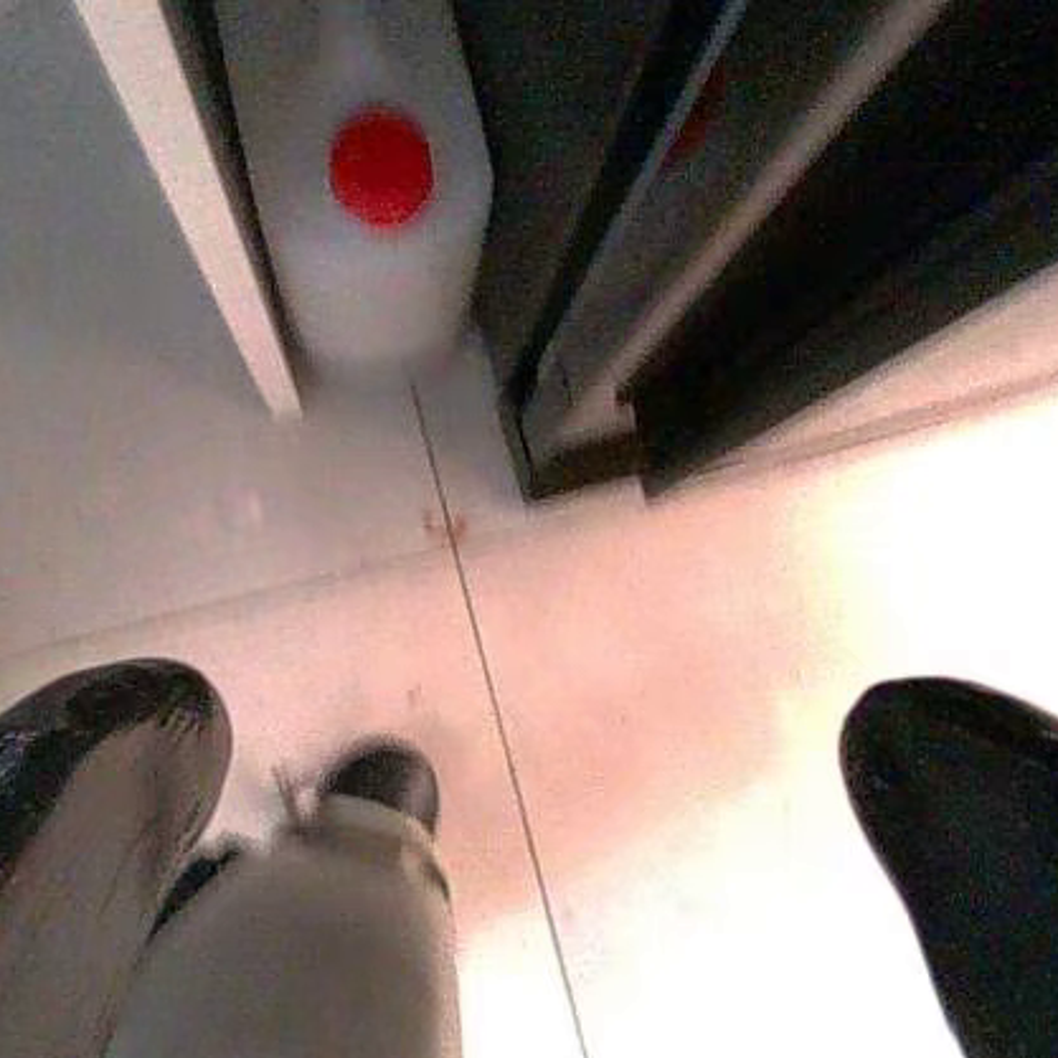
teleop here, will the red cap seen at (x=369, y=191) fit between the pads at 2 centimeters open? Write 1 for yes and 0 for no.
0
